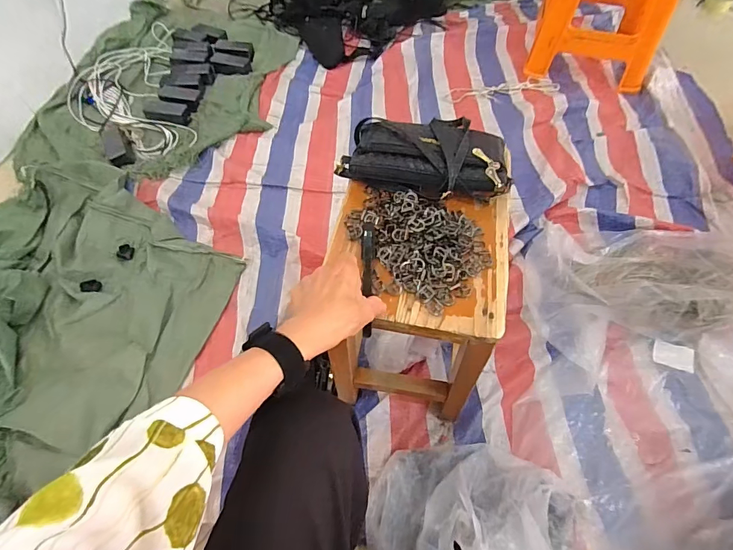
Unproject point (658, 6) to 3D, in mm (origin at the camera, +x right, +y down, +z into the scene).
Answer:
(824, -757, 1161)

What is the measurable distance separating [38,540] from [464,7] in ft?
6.30

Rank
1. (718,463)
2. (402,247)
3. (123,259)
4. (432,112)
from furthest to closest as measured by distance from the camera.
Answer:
(432,112), (123,259), (718,463), (402,247)

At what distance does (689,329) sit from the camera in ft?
2.76

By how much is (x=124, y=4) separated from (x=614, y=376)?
202.0 centimetres

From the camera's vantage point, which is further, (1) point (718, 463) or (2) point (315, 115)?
(2) point (315, 115)

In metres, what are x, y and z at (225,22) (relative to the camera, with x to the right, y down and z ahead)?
(-0.542, -0.972, 1.590)

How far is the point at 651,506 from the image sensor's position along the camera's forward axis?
0.70 m

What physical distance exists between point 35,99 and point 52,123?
99mm

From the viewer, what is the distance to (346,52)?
1481 mm

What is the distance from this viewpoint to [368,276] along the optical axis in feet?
1.64

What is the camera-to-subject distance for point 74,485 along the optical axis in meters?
0.22

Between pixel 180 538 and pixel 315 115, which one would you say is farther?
pixel 315 115

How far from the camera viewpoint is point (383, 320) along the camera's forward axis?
47.4cm

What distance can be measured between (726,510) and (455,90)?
1.25 metres

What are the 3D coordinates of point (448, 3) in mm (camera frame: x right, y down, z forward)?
(315, -1040, 1577)

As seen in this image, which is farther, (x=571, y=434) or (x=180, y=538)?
(x=571, y=434)

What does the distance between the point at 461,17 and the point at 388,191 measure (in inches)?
53.45

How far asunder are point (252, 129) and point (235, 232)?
0.41 metres

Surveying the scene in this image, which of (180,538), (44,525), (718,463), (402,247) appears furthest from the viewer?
(718,463)

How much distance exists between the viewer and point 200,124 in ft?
4.03

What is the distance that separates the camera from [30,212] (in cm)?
99.2

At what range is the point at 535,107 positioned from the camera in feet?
4.18
